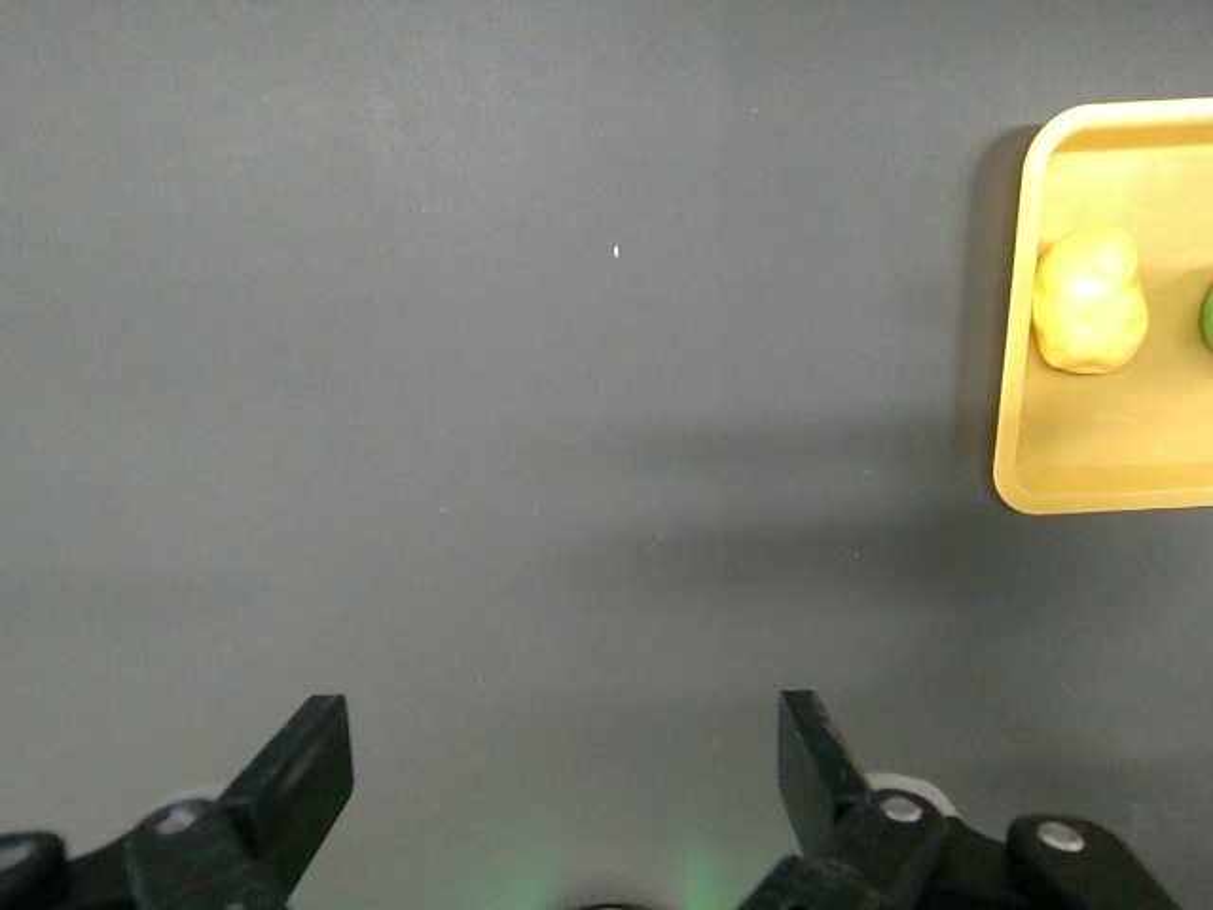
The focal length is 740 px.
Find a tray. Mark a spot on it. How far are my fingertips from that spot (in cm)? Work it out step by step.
Where the fingertips would meet: at (566, 740), depth ≈ 16.4 cm
Tray: at (1113, 440), depth ≈ 52.5 cm
Ahead = object depth - fingertip depth = 52.5 - 16.4 = 36.1 cm
Right of the fingertips ≈ 37.1 cm
Down from the fingertips ≈ -7.8 cm
Distance = sqrt(ahead^2 + right^2 + down^2) = sqrt(36.1^2 + 37.1^2 + (-7.8)^2) = 52.3 cm
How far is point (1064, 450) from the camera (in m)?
0.526
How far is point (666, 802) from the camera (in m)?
0.610
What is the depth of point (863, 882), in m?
0.085
